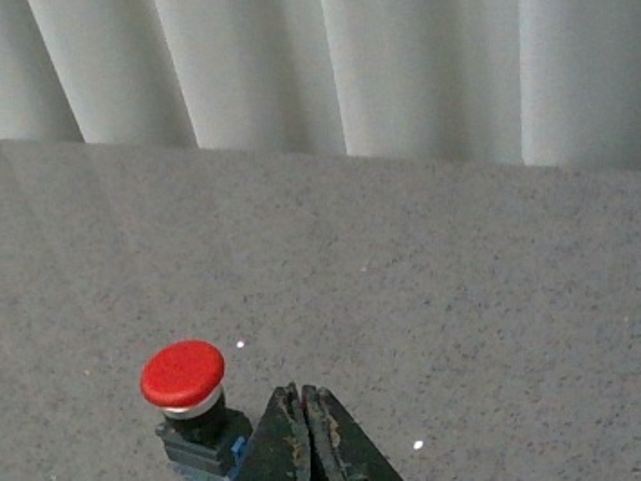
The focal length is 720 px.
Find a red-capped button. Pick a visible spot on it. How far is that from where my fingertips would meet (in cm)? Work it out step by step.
Where the fingertips would meet: at (273, 409), depth ≈ 10.0 cm
Red-capped button: at (183, 375), depth ≈ 30.6 cm
Forward = object depth − fingertip depth = 30.6 − 10.0 = 20.6 cm
Right of the fingertips ≈ -2.2 cm
Down from the fingertips ≈ 3.2 cm
Straight-line distance = √(forward² + right² + down²) = √(20.6² + (-2.2)² + 3.2²) = 21.0 cm
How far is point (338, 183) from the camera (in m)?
0.542
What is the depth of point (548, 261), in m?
0.413
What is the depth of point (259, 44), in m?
0.592
